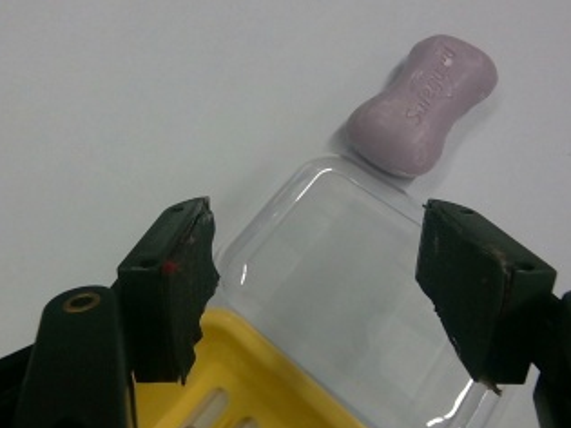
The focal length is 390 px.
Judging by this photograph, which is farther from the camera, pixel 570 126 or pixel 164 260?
pixel 570 126

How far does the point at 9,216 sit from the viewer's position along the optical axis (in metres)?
0.217

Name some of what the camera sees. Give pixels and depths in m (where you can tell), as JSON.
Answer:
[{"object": "clear lid", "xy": [350, 298]}, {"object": "soap", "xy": [425, 102], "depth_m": 0.200}, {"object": "yellow dish", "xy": [260, 394], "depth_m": 0.164}]

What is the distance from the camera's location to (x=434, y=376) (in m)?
0.175

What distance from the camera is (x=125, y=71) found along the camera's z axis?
0.851ft

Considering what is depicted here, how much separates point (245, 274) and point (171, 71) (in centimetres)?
14.8

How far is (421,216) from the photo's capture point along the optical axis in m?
0.207

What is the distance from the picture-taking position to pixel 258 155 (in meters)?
0.227

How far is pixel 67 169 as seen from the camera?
22.9 cm

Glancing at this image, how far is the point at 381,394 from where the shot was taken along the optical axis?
17.3 cm

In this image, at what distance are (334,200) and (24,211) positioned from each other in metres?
0.173

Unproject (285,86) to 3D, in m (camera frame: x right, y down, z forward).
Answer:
(0.000, -0.080, 0.248)

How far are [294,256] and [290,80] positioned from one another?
117mm

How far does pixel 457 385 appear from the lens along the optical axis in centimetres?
17.3

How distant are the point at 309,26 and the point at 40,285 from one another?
22.9 cm

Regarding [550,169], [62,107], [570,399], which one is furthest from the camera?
[62,107]

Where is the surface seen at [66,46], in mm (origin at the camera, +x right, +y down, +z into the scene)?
(-153, -117, 272)

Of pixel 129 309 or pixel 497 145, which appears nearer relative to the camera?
pixel 129 309
